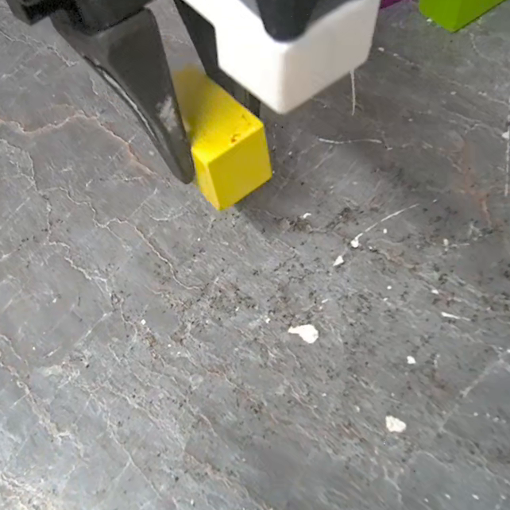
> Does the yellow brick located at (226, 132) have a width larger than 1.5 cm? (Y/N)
Y
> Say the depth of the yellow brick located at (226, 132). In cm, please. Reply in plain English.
By my estimate, the yellow brick located at (226, 132) is 22.1 cm from the camera.
